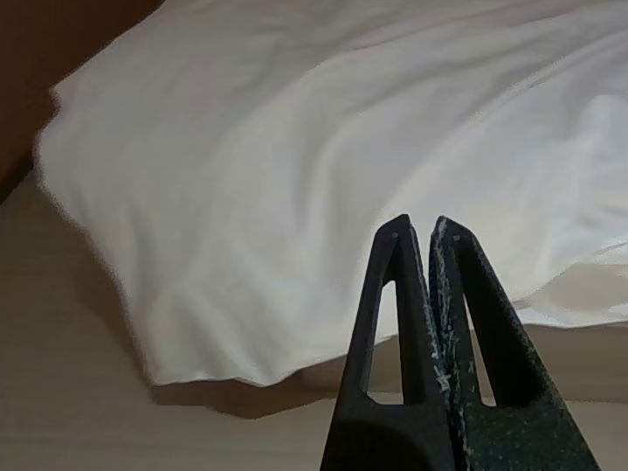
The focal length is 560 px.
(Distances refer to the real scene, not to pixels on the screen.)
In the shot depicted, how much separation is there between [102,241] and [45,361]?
0.541 metres

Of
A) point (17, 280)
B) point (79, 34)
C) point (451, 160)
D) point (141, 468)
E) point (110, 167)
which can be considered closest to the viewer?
point (451, 160)

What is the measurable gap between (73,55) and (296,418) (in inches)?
53.39

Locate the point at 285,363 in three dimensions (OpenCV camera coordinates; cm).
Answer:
(-3.3, 15.7, 69.2)

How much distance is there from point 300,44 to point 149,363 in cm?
49.3

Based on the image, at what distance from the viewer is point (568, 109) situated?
0.533m

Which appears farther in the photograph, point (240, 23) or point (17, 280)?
point (17, 280)

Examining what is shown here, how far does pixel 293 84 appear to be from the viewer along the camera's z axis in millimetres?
618

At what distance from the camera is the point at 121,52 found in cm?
73.7

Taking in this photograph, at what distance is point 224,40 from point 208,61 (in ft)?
0.129

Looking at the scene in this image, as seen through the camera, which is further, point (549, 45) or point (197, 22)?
point (197, 22)

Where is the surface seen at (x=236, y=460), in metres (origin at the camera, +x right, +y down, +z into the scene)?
(-0.126, 0.374, 0.939)

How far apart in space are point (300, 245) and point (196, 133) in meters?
0.169

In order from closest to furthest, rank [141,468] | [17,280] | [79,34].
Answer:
[141,468], [17,280], [79,34]

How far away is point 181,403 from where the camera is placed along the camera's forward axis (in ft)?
3.392

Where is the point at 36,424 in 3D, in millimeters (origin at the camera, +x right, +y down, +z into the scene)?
(-480, 332, 1036)

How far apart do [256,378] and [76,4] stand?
4.946 feet

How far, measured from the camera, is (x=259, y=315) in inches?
26.12

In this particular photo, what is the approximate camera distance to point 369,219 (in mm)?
575

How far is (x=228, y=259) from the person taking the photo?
0.645 meters

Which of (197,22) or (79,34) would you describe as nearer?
(197,22)

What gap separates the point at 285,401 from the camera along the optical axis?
1009 mm

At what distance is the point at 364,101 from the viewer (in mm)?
594
